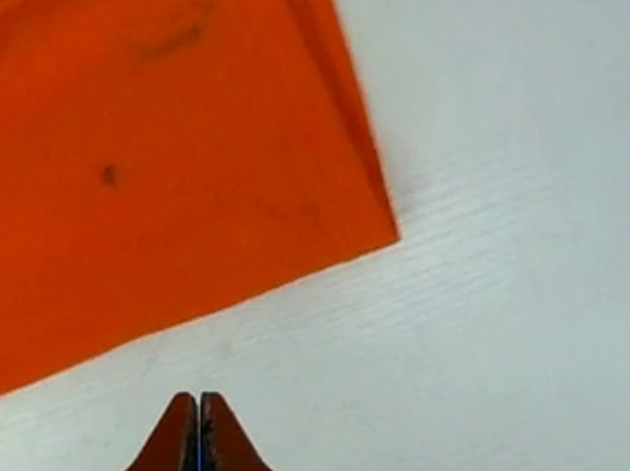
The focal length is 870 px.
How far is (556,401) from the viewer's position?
1.038 feet

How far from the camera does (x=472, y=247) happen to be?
29.9 centimetres

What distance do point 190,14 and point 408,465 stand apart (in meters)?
0.175

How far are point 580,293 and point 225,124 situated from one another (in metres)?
0.134

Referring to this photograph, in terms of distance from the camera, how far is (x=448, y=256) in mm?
299

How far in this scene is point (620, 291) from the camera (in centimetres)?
30.8

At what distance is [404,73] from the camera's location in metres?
0.283

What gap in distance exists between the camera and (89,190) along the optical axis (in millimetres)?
281

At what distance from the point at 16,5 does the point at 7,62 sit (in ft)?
0.059

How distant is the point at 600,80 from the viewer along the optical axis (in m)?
0.289

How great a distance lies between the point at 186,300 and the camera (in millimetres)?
293

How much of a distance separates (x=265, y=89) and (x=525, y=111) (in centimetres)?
8.3

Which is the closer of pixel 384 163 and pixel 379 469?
pixel 384 163

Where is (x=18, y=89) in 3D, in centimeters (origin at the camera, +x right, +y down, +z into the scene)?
(-9.5, -4.7, 27.1)

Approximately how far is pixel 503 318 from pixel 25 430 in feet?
0.570

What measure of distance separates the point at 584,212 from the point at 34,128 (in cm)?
18.3

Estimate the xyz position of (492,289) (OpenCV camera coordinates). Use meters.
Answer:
(0.059, 0.019, 0.303)

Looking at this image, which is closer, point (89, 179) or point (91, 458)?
point (89, 179)

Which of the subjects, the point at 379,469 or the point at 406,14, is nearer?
the point at 406,14

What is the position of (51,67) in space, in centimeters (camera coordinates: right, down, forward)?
(-8.4, -5.3, 27.0)

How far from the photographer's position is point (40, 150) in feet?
0.905
